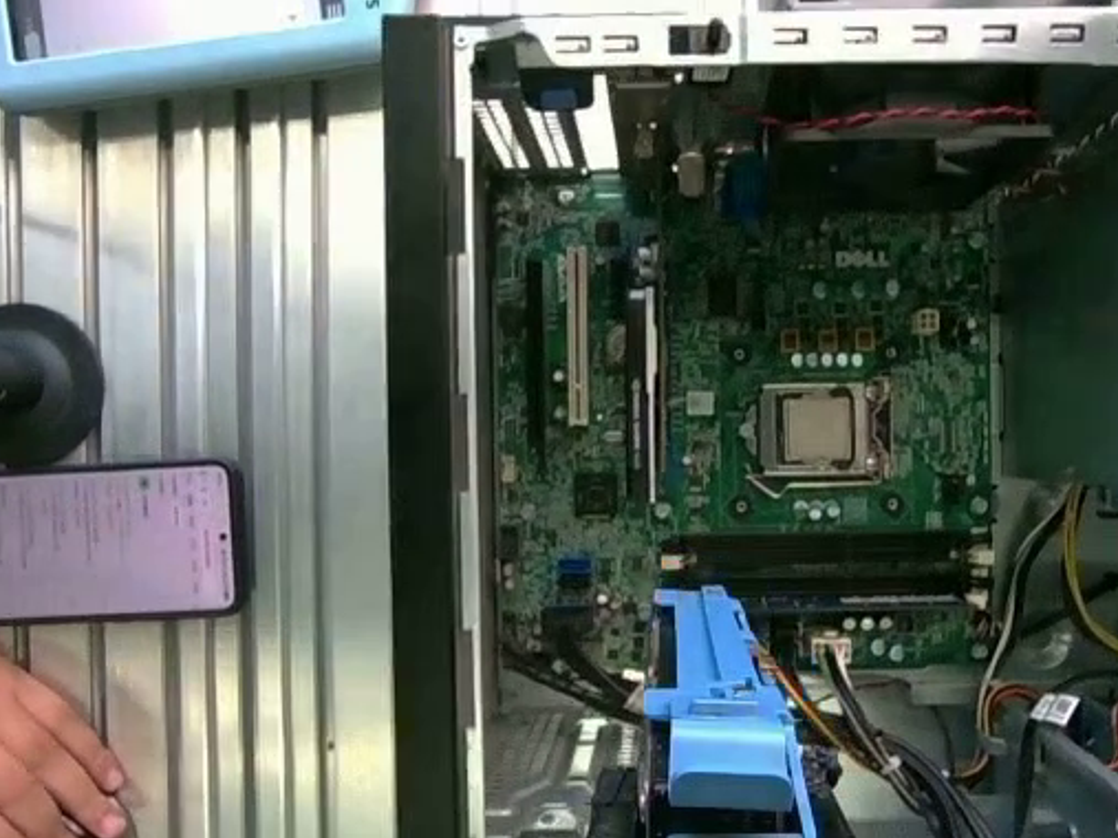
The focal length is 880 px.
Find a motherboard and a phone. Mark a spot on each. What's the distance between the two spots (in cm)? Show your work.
Motherboard: pixel (742, 404), depth ~ 43.0 cm
Phone: pixel (71, 543), depth ~ 43.6 cm
Difference across the image ~ 34.5 cm
Depth difference = 43.6 - 43.0 = 0.6 cm
Straight-line distance = sqrt(difference across the image**2 + depth difference**2) = sqrt(34.5**2 + 0.6**2) = 34.5 cm
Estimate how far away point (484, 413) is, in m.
0.41
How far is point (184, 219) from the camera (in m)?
0.45
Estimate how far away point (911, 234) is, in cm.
42.9
